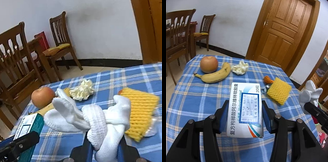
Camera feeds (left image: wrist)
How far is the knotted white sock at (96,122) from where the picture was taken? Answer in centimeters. 10.3 cm.
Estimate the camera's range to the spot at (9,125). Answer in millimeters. 1187 mm.
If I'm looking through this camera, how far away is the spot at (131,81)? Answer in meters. 0.376 m.
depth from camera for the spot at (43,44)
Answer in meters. 2.284 m.
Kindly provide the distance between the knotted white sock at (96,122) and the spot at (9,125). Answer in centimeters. 136.7 cm.
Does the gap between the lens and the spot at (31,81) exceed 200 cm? Nope.
